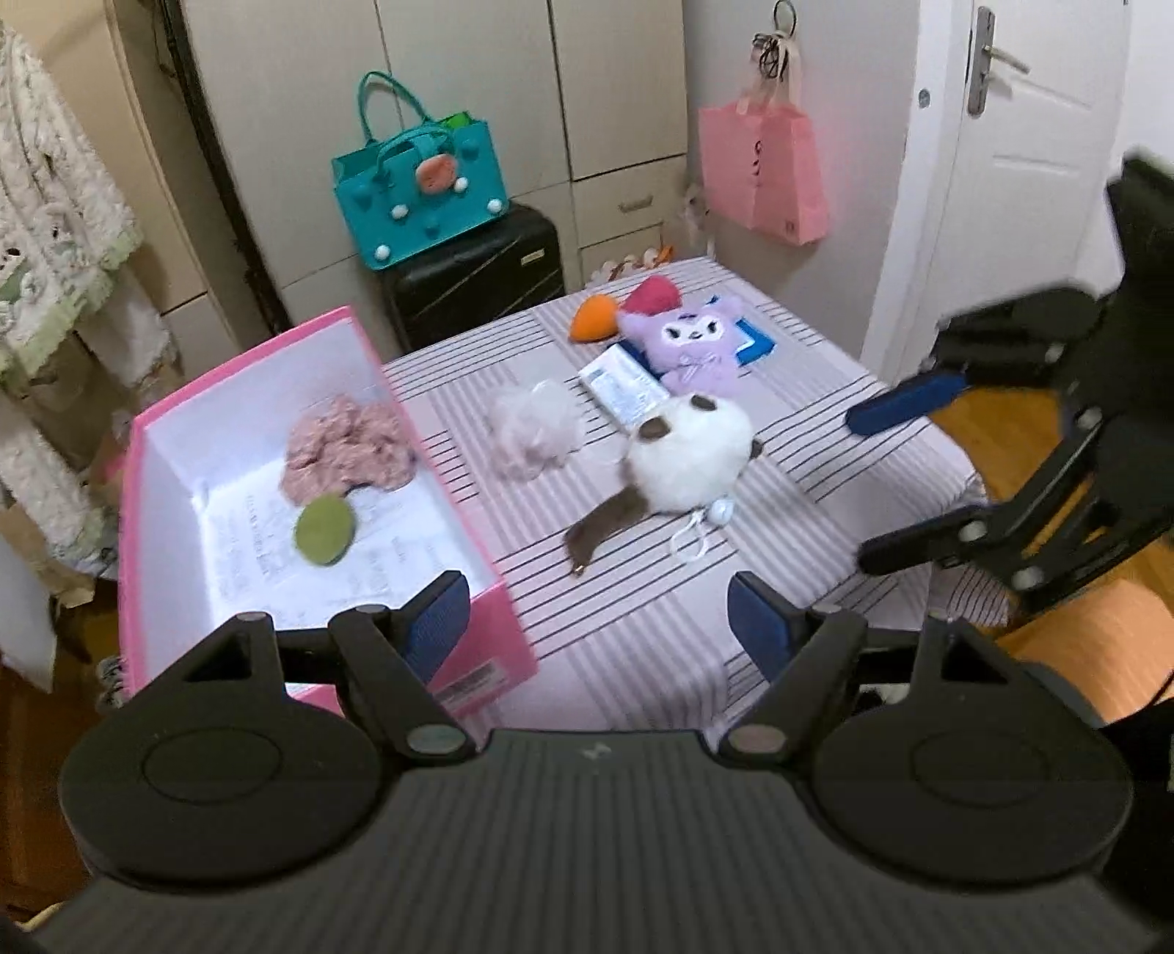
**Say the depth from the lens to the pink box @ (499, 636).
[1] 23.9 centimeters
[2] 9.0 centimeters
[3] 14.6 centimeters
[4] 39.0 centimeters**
1

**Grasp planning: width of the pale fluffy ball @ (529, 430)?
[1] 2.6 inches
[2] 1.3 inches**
1

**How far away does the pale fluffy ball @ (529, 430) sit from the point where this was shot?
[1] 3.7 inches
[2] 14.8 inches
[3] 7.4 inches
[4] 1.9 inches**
2

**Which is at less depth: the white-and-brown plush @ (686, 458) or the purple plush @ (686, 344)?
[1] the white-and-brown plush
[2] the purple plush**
1

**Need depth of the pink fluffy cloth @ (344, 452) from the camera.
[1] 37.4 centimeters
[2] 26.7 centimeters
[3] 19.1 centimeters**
1

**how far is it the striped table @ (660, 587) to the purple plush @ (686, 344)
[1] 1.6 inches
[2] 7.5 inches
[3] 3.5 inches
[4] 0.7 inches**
2

